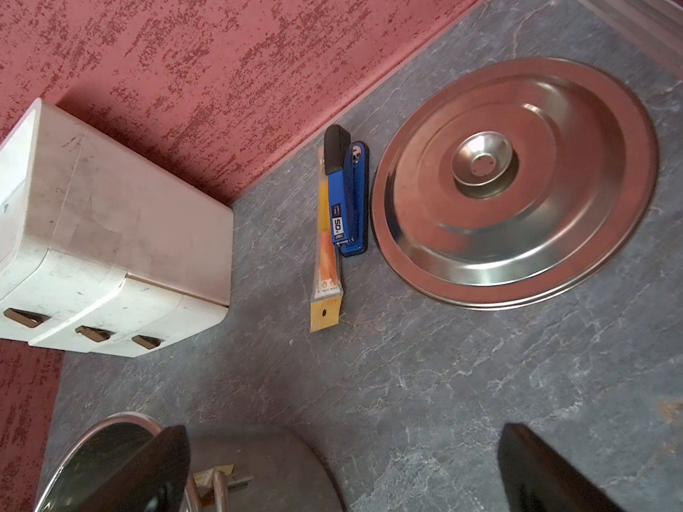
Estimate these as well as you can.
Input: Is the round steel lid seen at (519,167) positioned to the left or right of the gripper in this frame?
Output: right
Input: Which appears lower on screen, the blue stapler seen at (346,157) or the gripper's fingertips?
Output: the gripper's fingertips
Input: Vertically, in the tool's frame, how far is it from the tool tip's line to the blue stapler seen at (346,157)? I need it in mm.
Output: 3 up
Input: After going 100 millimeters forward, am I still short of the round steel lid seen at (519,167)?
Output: yes
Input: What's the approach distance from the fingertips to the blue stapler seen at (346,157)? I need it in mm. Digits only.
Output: 354
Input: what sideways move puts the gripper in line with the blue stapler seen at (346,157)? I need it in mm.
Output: 6 to the right
